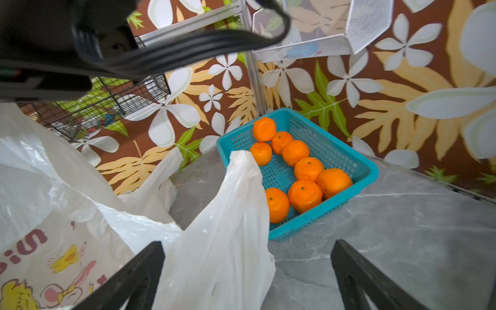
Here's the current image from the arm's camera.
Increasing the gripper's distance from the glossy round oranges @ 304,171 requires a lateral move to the left.
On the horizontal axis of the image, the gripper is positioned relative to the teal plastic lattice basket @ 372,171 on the left.
